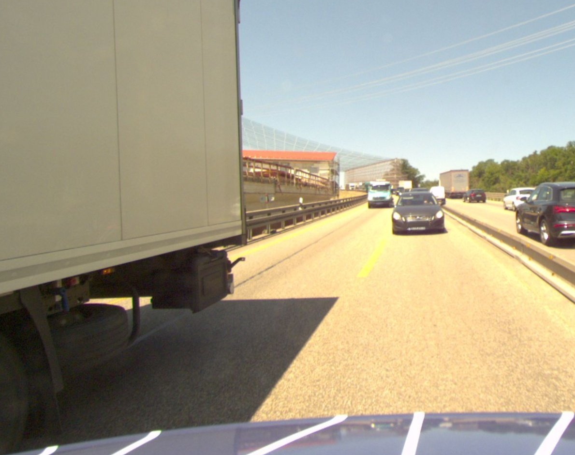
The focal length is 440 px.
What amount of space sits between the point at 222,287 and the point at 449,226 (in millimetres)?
14298

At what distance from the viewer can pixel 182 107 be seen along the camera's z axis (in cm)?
415

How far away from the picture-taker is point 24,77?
2730mm

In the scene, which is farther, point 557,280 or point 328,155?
point 328,155

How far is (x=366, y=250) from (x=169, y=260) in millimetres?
8922

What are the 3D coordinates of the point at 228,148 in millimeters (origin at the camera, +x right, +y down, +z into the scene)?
(-543, -846, 4986)

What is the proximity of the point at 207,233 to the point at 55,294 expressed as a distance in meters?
1.71

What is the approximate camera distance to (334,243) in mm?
14177

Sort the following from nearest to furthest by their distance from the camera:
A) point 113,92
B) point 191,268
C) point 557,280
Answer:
1. point 113,92
2. point 191,268
3. point 557,280

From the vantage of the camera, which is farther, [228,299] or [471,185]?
[471,185]

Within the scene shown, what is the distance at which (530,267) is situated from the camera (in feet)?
23.2

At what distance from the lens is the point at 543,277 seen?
6.37 meters

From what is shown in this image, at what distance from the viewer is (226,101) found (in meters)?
4.94

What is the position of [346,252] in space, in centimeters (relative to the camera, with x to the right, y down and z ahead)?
(169, 68, 1201)

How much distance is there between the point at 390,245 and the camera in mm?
12911

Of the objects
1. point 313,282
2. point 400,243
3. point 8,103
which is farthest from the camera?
point 400,243

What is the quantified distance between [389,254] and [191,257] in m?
7.65

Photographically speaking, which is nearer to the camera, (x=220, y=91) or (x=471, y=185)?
(x=220, y=91)

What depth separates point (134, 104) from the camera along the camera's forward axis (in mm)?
3551

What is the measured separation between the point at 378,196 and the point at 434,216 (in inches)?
870

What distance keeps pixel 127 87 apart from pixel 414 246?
33.5 feet

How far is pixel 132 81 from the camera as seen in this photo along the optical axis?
139 inches

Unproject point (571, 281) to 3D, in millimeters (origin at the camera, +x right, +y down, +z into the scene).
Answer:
(3629, 746, 4964)
